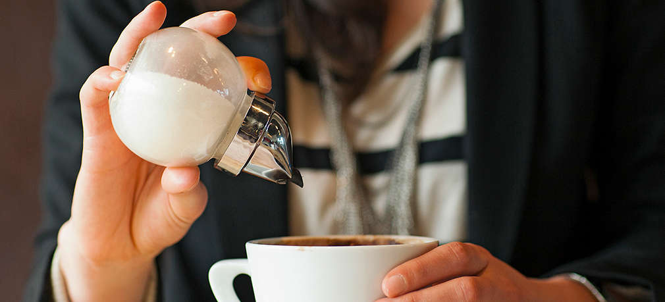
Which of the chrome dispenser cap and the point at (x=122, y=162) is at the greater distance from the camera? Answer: The point at (x=122, y=162) lies farther out.
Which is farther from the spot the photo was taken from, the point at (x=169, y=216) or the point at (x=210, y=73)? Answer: The point at (x=169, y=216) is the farther one.
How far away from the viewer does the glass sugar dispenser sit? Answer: It's roughly 37.5 centimetres from the lens.
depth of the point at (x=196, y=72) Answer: Looks like 37.4 centimetres.
